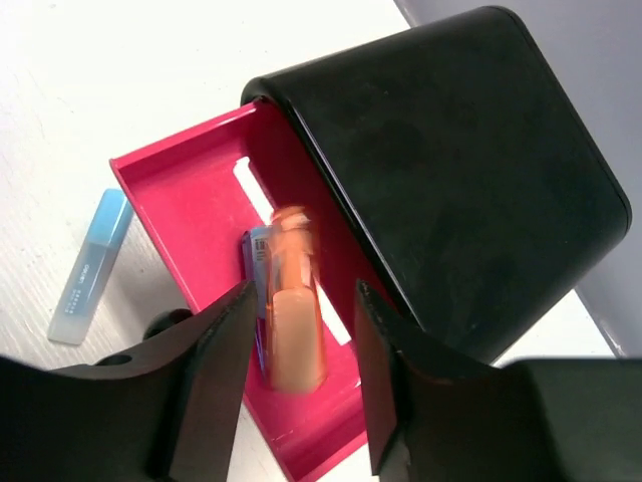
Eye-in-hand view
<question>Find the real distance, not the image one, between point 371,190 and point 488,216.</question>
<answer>6.9 cm</answer>
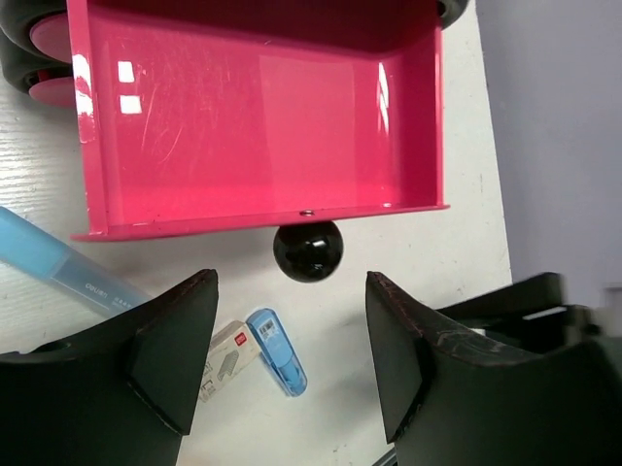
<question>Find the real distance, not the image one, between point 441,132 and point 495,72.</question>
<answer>47.9 cm</answer>
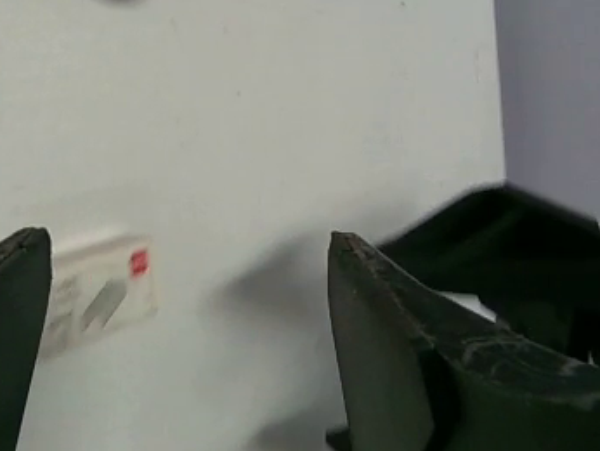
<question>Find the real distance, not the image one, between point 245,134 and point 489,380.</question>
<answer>26.7 cm</answer>
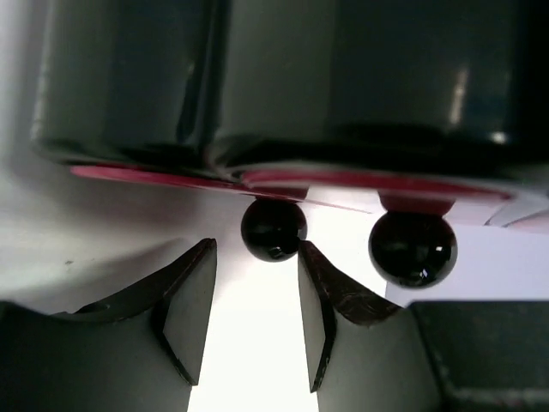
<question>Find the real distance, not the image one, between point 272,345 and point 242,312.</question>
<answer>5.3 cm</answer>
